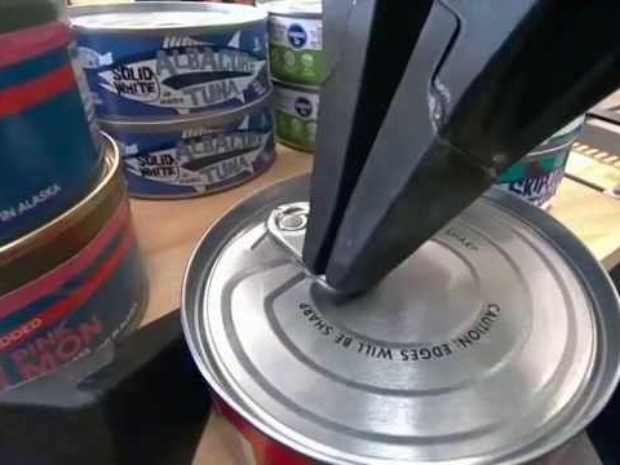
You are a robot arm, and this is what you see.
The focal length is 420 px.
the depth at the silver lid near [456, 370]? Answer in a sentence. The range from the camera to the silver lid near [456, 370] is 7.0 cm.
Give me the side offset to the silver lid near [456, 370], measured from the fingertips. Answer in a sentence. The TCP must translate sideways to align with the silver lid near [456, 370], by 0.8 cm right.
